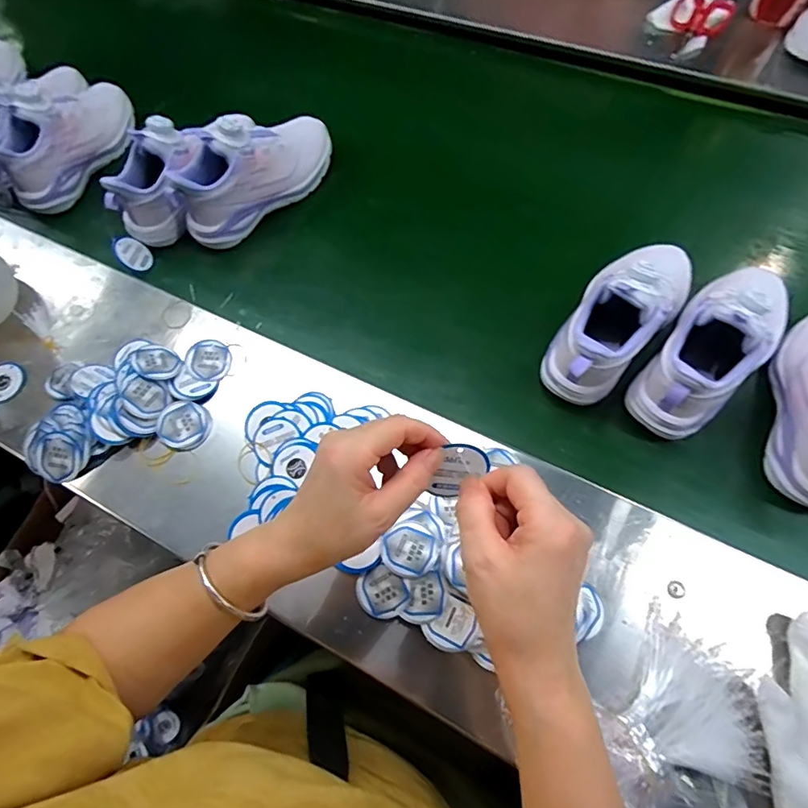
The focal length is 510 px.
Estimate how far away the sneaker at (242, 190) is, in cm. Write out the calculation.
Edges: (171, 175), (325, 175)
Actual size parallel to the image plane ≈ 18.7 cm
Size in the image = 325 - 171 = 154 px
Depth = focal length × actual size / size in the image = 510 × 18.7 / 154 = 61.9 cm
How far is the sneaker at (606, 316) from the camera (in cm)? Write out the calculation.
Edges: (678, 247), (550, 393)
Actual size parallel to the image plane ≈ 19.2 cm
Size in the image = √((678 - 550)² + (393 - 247)²) = 194 px
Depth = focal length × actual size / size in the image = 510 × 19.2 / 194 = 50.5 cm
